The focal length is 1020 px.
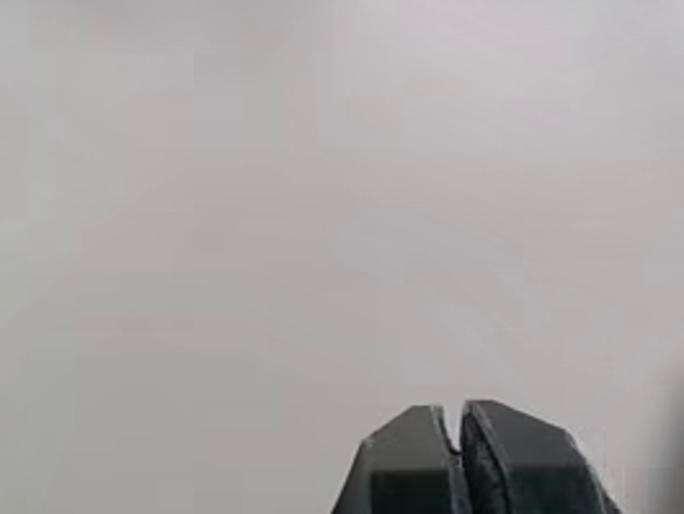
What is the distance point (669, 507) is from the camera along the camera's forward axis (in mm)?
174

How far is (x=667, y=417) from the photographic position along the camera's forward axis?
18.7 centimetres

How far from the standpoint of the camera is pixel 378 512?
71 mm

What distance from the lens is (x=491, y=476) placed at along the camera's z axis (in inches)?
2.92

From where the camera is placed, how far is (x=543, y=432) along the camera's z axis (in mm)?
80
